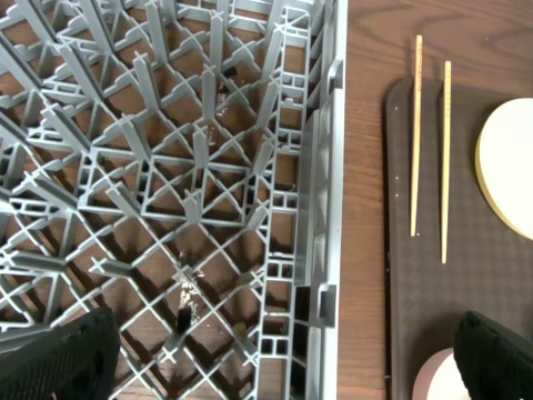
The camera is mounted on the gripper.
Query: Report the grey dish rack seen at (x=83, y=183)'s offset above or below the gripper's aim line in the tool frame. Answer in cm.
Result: Shift 5.5 centimetres down.
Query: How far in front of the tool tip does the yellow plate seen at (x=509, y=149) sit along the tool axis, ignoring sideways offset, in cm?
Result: 35.1 centimetres more.
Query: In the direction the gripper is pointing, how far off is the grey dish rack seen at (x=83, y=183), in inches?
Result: 8.8 inches from the fingertips.
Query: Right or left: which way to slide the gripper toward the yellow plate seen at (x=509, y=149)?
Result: Right, no doubt.
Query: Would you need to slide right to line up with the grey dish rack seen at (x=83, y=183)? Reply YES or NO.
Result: NO
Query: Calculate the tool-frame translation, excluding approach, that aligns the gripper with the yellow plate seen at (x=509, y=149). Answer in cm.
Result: The gripper should go 27.0 centimetres right and 6.4 centimetres down.
